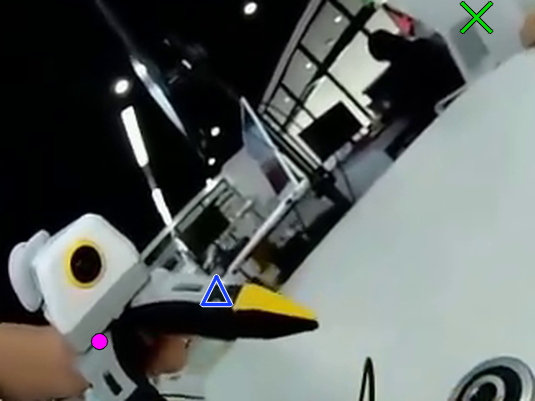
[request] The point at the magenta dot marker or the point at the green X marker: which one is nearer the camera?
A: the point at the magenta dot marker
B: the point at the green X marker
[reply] A
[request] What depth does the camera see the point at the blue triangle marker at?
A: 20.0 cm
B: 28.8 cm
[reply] A
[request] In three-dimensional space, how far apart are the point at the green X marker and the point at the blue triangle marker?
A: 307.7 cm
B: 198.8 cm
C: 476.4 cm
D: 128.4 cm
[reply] B
